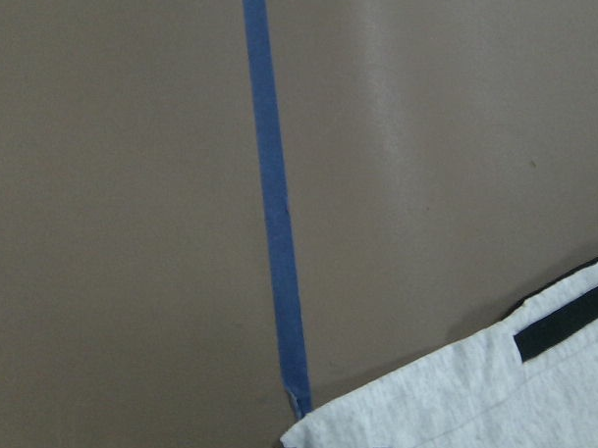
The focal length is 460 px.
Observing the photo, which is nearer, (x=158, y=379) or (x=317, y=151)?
(x=158, y=379)

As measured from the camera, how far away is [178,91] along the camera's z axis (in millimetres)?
187

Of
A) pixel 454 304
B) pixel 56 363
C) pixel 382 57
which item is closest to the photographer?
pixel 56 363

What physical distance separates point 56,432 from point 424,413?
126 mm

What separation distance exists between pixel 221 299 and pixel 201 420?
1.66 inches

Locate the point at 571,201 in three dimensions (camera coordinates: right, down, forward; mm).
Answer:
(125, -10, 207)

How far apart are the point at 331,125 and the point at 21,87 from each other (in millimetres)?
122

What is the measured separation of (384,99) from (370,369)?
0.378 ft

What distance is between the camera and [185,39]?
0.635 ft

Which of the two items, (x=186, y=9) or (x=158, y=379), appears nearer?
(x=158, y=379)

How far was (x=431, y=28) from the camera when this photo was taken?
0.22 m

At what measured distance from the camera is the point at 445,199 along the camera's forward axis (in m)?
0.20

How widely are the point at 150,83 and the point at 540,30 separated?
191 millimetres

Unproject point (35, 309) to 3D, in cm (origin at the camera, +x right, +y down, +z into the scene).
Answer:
(-9.1, 3.0, 15.8)

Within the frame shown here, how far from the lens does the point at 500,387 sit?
0.564 feet

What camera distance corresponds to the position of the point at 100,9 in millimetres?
190

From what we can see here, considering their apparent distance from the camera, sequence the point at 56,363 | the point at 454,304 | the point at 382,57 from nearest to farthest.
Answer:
the point at 56,363 < the point at 454,304 < the point at 382,57

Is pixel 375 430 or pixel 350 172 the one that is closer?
pixel 375 430

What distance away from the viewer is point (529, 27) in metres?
0.23

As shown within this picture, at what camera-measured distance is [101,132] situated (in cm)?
17.7

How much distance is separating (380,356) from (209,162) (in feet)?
0.33

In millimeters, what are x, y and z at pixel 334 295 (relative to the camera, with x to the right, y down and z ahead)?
(14, 28, 177)

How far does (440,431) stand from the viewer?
0.16 meters
